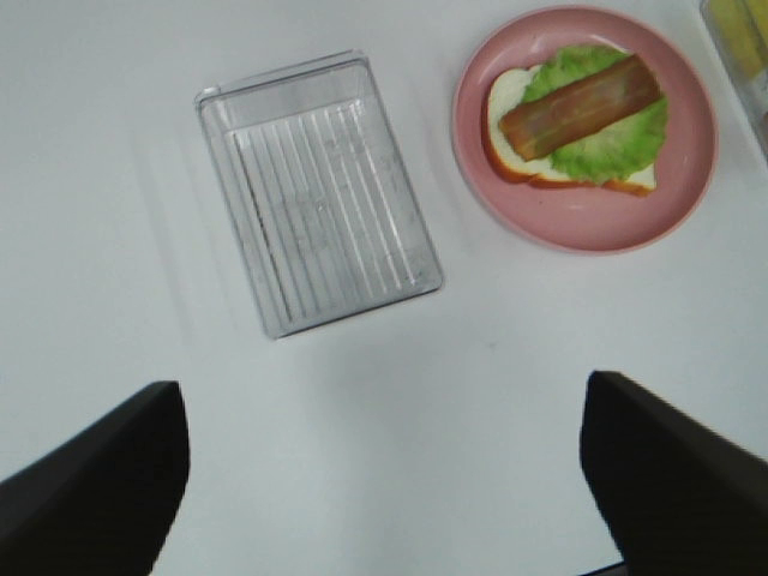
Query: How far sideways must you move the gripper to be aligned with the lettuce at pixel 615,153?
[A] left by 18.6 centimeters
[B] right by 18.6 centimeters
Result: B
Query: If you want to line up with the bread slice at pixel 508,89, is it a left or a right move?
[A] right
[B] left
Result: A
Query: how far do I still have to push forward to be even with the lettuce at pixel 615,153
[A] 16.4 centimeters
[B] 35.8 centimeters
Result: B
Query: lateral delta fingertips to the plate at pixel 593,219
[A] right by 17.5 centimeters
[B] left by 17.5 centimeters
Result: A
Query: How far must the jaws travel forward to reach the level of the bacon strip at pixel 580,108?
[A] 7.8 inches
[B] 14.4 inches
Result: B
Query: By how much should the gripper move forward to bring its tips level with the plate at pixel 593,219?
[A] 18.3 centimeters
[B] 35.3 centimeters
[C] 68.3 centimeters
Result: B
